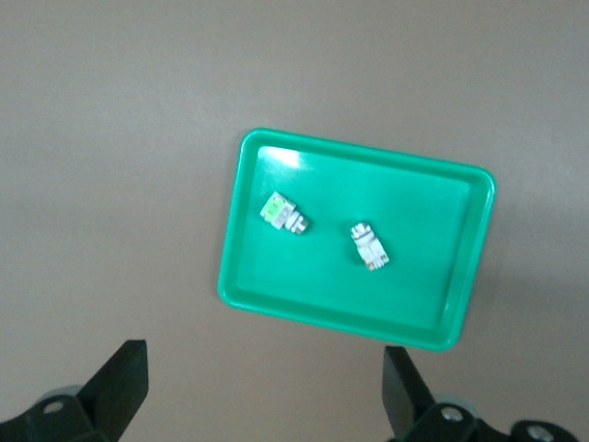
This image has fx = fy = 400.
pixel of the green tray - (257, 274)
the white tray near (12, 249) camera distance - Can't see any white tray.
